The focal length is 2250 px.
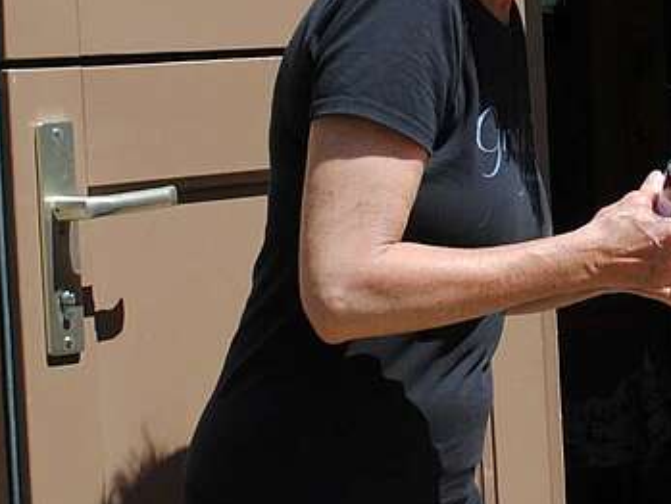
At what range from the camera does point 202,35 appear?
3.16 meters

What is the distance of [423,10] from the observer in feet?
6.94

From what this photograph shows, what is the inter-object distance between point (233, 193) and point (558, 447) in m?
0.73

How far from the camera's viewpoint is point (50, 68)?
298 cm

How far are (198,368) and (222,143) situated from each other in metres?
0.32

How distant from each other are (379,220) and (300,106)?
0.58 feet

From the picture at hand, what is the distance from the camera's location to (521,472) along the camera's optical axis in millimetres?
3466

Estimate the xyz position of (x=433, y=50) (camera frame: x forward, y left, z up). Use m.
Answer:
(2.11, -0.09, 0.19)

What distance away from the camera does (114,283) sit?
3008mm

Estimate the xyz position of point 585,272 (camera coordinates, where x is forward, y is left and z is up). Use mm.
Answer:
(2115, -235, -20)

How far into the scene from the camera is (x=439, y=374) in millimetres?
2289

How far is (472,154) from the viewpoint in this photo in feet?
7.20

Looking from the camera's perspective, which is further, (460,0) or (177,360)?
(177,360)

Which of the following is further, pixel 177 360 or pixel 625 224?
pixel 177 360

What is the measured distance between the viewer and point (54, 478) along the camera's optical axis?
2968 mm

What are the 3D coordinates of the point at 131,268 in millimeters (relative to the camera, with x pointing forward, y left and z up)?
(3036, 264, -21)

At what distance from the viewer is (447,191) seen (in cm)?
218

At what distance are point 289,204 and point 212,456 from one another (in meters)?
0.28

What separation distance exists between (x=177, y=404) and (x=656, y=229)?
3.72 ft

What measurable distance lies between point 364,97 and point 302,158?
156 mm
